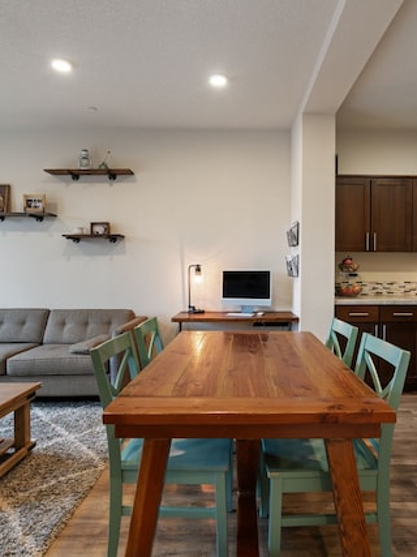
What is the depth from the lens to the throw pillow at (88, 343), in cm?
308.6
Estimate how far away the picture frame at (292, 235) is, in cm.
365.1
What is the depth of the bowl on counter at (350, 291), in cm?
373.8
